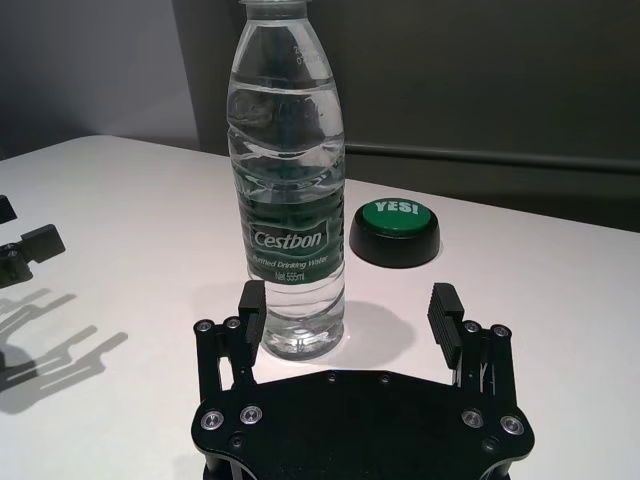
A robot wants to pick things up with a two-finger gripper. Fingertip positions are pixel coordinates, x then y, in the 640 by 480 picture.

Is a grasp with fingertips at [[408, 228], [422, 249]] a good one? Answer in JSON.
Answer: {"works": false, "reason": "too_narrow"}

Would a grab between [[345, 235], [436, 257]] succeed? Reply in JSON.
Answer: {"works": true}

